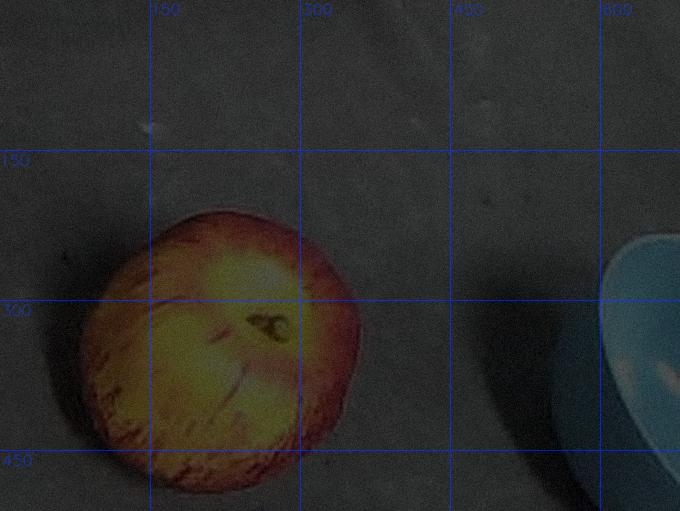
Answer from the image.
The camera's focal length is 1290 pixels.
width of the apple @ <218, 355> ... 7.9 centimeters.
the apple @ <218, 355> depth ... 33.1 centimeters.
